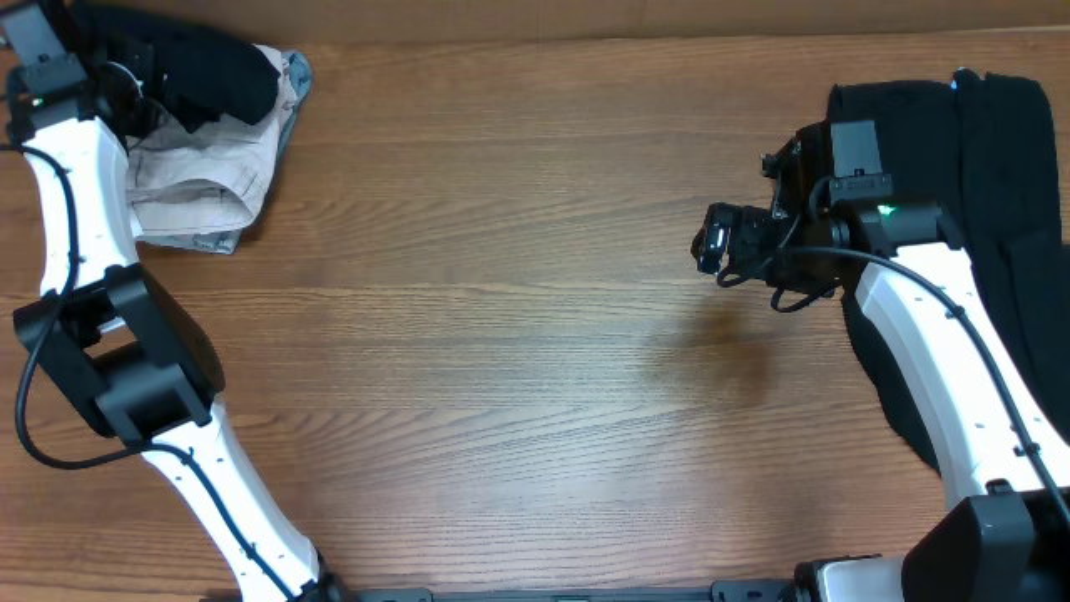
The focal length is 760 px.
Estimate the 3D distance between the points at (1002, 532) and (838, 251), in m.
0.219
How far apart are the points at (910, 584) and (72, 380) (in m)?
0.581
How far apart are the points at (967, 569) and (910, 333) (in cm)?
15.0
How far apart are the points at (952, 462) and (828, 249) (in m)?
0.168
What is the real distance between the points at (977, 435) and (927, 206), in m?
0.180
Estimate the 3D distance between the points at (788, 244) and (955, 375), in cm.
22.6
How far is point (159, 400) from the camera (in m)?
0.568
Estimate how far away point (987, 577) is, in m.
0.411
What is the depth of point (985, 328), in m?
0.482
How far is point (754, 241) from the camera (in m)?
0.710
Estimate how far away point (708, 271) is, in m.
0.728
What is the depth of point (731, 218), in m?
0.727
